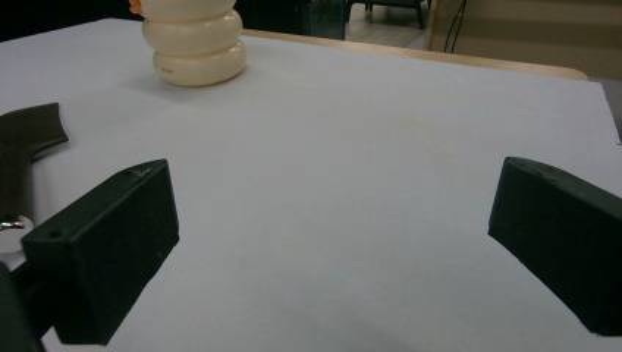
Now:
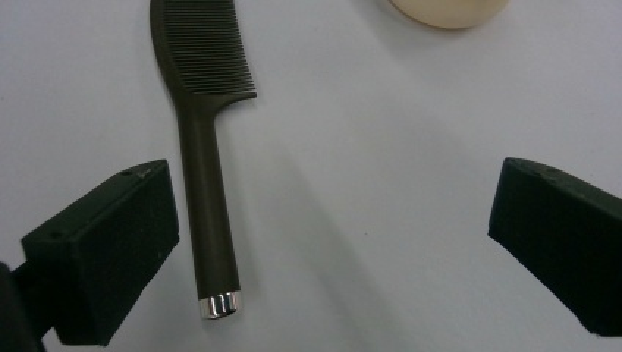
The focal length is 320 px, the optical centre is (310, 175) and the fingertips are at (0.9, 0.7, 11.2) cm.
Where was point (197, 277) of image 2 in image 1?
out of view
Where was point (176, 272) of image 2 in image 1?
out of view
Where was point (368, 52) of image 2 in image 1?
[160, 106]
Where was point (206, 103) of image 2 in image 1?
[22, 151]
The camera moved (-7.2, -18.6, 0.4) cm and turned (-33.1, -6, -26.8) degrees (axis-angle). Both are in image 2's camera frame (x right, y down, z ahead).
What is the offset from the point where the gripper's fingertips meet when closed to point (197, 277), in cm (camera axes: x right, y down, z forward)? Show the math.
In image 1: out of view, so can't triangulate
Depth by eye ≈ 14.8 cm
Right of the camera = (x − centre x) × depth / focal length = (197 − 310) × 14.8 / 320 = -5.2 cm
Down from the camera = (y − centre y) × depth / focal length = (277 − 175) × 14.8 / 320 = 4.7 cm
Offset = (right, down, depth) − fingertips = (-5.2, 4.7, 14.8) − (0.9, 0.7, 11.2) = (-6.1, 4.0, 3.6) cm
Between the fingers? no
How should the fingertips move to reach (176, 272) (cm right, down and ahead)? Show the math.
In image 1: out of view, so can't triangulate
Depth by eye ≈ 15.5 cm
Right of the camera = (x − centre x) × depth / focal length = (176 − 310) × 15.5 / 320 = -6.5 cm
Down from the camera = (y − centre y) × depth / focal length = (272 − 175) × 15.5 / 320 = 4.7 cm
Offset = (right, down, depth) − fingertips = (-6.5, 4.7, 15.5) − (0.9, 0.7, 11.2) = (-7.4, 4.0, 4.3) cm
Between the fingers? no
